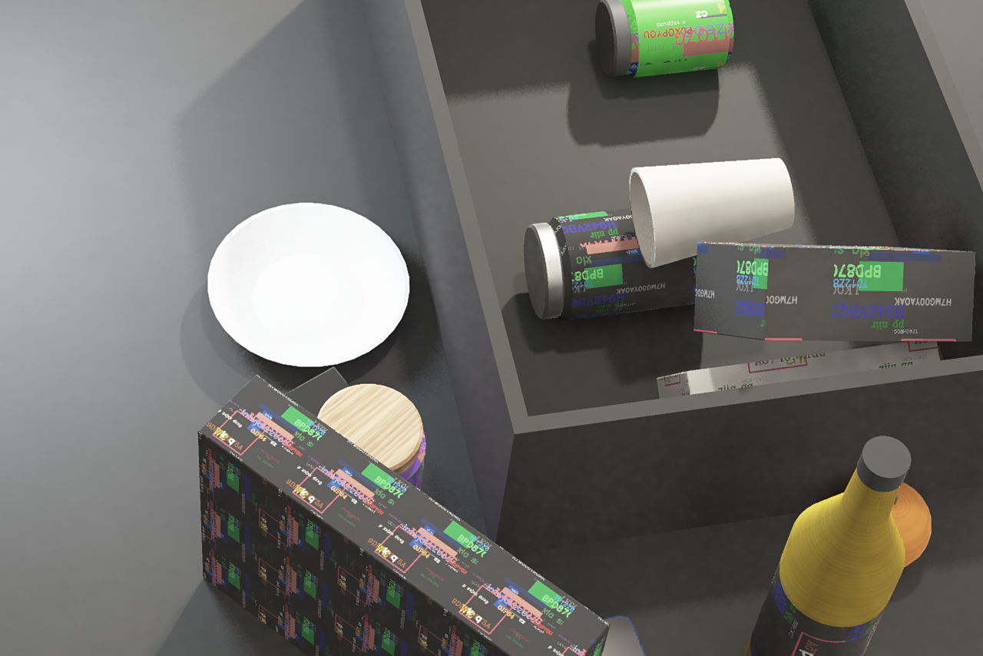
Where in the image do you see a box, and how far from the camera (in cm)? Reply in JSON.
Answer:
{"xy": [834, 293], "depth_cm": 164.1}

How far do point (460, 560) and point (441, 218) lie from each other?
348 mm

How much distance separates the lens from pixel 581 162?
1.919m

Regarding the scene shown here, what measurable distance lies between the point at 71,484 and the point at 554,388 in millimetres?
371

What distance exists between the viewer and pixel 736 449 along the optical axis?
1648 millimetres

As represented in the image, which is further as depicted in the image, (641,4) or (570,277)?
(641,4)

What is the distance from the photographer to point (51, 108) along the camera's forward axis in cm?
190.8

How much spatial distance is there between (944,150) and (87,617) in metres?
0.729

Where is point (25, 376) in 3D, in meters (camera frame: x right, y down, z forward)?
(-0.351, 0.036, 1.760)

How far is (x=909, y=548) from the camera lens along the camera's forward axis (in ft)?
5.531

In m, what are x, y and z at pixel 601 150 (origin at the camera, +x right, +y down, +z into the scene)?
(0.091, -0.147, 1.928)

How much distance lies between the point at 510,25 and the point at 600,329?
320 mm

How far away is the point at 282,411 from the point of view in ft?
5.008

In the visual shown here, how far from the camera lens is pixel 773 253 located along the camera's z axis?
1.617 metres

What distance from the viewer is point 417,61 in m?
1.756

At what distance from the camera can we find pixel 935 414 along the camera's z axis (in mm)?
1667

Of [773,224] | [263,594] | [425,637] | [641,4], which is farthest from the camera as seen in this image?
[641,4]

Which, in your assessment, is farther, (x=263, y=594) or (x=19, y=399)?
(x=19, y=399)
